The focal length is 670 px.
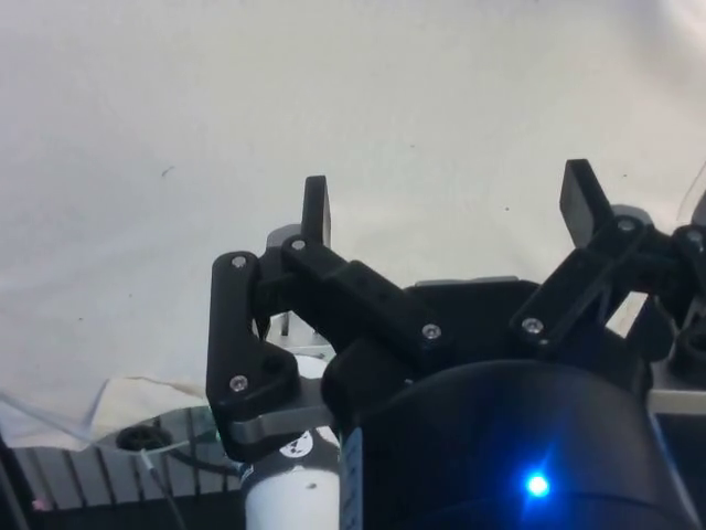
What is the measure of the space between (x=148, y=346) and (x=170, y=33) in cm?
37.4

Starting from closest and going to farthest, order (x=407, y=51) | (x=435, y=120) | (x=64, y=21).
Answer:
(x=64, y=21) < (x=407, y=51) < (x=435, y=120)

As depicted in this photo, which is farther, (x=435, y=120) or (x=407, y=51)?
(x=435, y=120)

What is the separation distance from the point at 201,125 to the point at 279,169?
3.29 inches

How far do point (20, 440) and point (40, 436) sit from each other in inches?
0.94

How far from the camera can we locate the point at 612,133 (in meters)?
0.670

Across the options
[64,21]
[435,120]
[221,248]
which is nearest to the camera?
[64,21]

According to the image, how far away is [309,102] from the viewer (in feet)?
1.918

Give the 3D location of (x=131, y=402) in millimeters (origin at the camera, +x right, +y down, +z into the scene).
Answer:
(-266, 149, 803)

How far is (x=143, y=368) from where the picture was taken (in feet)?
2.594

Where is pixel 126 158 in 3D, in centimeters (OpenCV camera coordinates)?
(-20.1, -10.4, 59.3)

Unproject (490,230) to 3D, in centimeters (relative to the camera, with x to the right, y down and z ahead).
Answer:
(14.8, -5.1, 73.7)

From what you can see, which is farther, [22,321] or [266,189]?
[22,321]

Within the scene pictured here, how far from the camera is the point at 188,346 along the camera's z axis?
776 mm

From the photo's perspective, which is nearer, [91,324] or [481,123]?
[481,123]

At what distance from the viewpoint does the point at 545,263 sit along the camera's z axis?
2.596 feet

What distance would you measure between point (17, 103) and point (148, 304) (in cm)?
25.2

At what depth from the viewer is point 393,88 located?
0.591 m

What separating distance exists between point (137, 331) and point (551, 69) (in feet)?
1.660

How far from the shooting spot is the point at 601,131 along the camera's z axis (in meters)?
0.666

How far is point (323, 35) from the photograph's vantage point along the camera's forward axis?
0.545 m

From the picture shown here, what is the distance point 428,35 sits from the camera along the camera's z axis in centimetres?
56.1

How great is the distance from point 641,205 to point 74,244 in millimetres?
597
